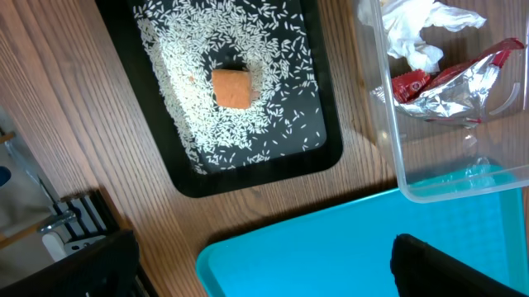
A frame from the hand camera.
how far is the black tray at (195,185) away from the gripper tips
a. 234 mm
b. 347 mm
=> a
